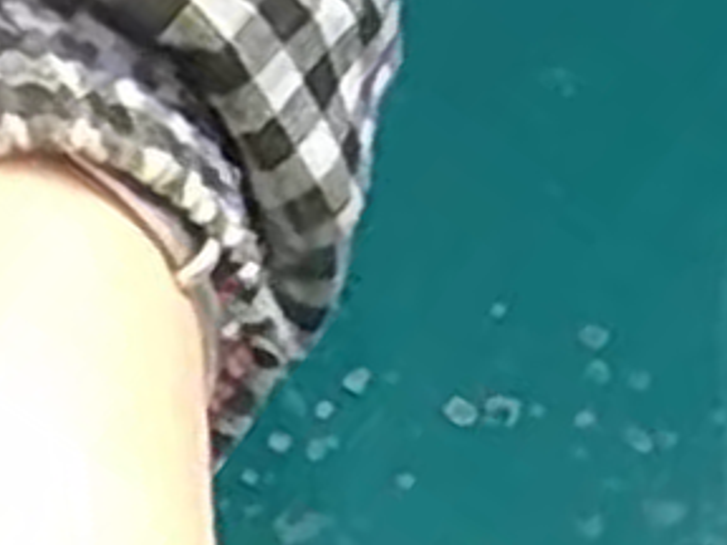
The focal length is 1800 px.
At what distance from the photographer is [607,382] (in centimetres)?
26.7

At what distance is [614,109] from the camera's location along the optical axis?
306 millimetres

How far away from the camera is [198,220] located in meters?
0.215

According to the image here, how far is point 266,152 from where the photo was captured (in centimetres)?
22.9

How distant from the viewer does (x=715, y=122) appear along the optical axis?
0.301 meters

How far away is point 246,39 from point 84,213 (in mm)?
32

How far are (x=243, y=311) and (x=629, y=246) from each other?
80 millimetres

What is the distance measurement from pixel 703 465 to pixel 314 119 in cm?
7.7

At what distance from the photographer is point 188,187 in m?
0.213

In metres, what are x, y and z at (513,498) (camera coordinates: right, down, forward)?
(0.021, 0.032, 0.257)

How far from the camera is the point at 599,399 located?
0.266 meters

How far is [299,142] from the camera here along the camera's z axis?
230 millimetres

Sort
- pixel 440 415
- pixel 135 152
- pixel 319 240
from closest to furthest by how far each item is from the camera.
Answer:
pixel 135 152 < pixel 319 240 < pixel 440 415

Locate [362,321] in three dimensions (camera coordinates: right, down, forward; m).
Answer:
(0.000, 0.007, 0.277)

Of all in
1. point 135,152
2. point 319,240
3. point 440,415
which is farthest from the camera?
point 440,415

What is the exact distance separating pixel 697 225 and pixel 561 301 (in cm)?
2.8

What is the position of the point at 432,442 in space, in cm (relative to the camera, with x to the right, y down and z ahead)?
(1.0, 2.5, 26.4)

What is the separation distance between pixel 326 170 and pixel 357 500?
51mm

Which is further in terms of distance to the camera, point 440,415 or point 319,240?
point 440,415

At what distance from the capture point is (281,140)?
22.9cm

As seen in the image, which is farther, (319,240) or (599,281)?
(599,281)

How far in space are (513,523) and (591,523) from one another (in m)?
0.011
